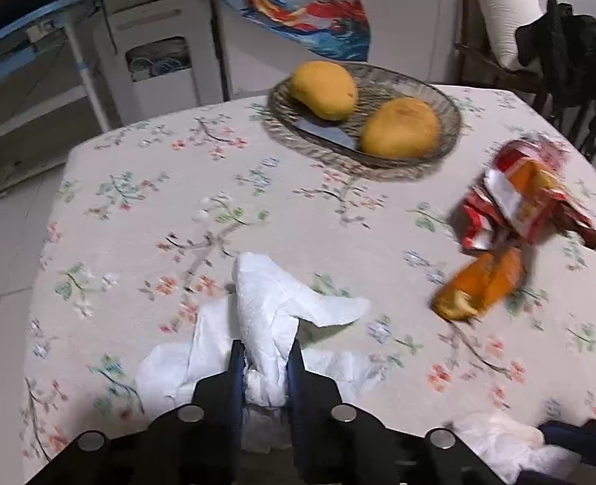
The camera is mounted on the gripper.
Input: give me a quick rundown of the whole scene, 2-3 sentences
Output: A black gripper is holding a crumpled white tissue over a table with a floral cloth. Toward the back there's a shallow dish with two yellowish round items, and on the right are shiny red and orange crumpled wrappers plus another crumpled white item near the bottom edge. Behind the table are pale furnishings and a colorful hanging fabric.
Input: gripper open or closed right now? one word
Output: Closed
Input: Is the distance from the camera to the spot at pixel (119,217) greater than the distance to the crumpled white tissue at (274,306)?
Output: Yes
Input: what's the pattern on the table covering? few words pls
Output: Small flowers on leafy branches
